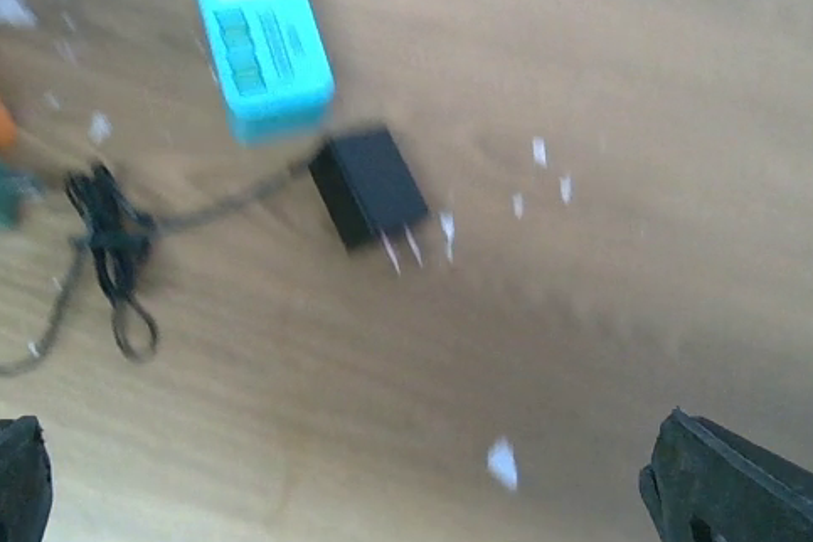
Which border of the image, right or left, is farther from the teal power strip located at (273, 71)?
right
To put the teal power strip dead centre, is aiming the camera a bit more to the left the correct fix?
yes
